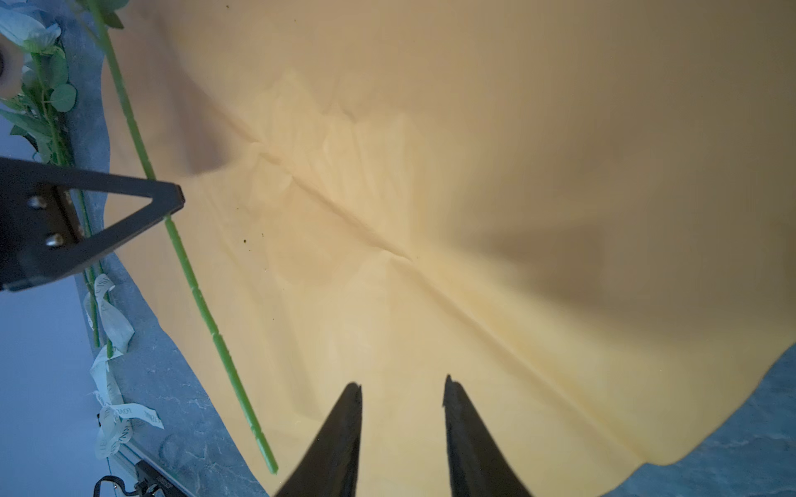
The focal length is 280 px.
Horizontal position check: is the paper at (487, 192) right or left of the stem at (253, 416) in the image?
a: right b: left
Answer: a
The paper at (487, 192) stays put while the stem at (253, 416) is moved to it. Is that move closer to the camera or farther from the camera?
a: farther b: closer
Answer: b
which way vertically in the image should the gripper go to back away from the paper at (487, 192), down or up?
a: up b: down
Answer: b
